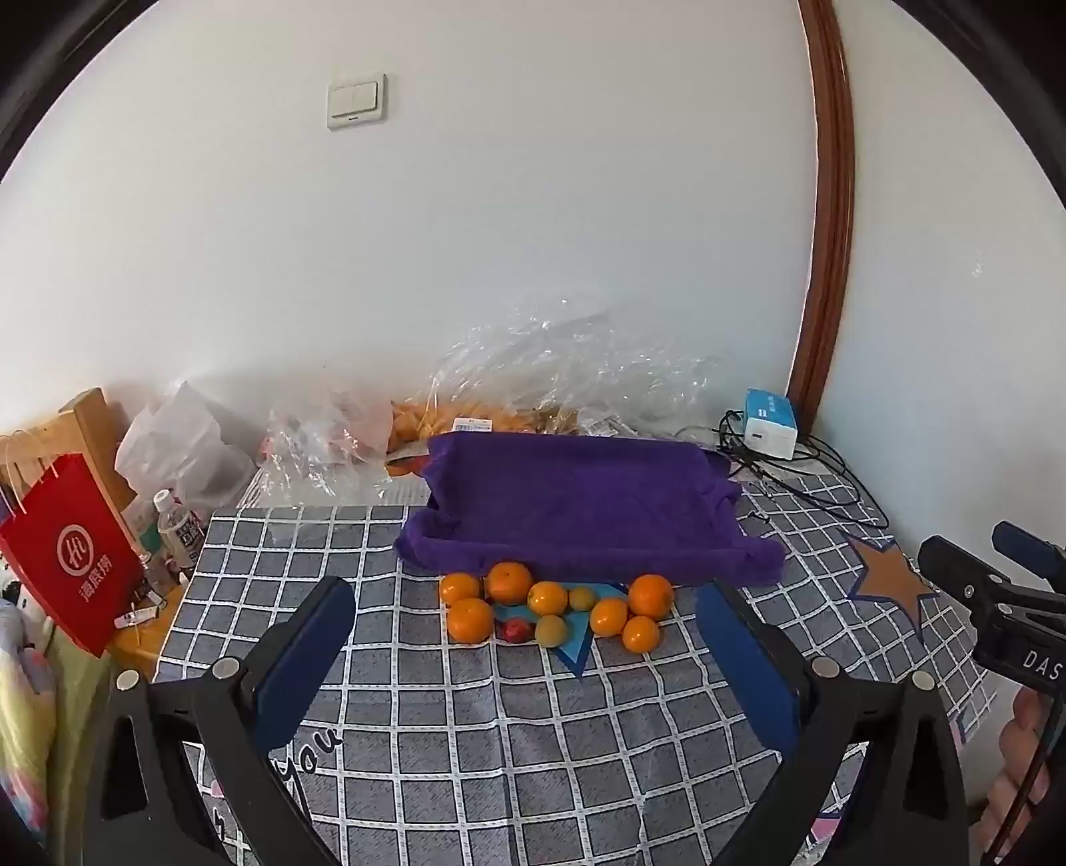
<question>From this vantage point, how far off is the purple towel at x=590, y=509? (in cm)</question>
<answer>I'd estimate 45.6 centimeters.</answer>
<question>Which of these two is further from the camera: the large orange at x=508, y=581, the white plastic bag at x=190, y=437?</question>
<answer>The white plastic bag, I'd say.</answer>
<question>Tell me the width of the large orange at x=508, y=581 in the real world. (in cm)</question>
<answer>roughly 3.8 centimeters</answer>
